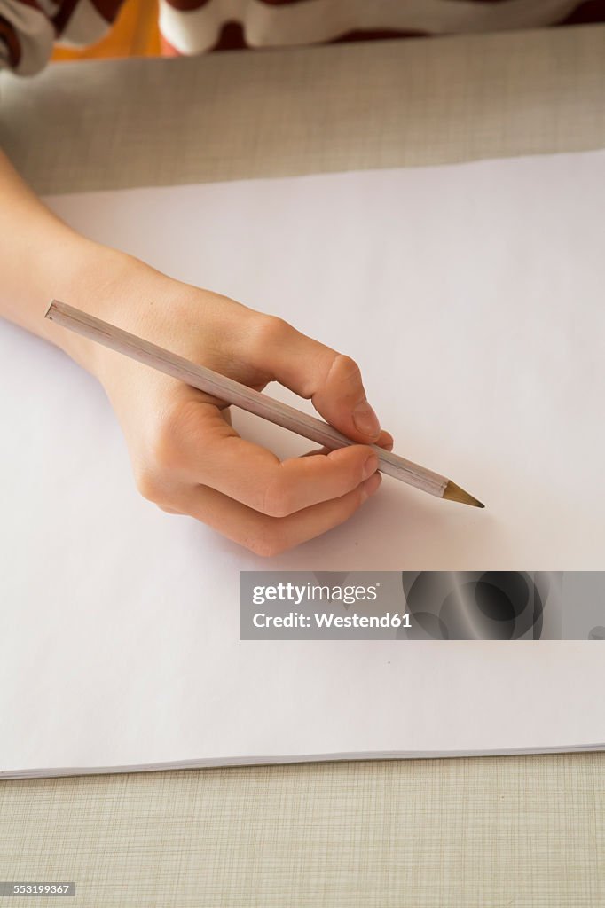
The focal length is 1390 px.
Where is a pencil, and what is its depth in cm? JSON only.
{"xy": [249, 398], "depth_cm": 48.2}
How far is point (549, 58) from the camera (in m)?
0.636
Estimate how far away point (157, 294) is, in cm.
53.7
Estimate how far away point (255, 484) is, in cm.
48.1
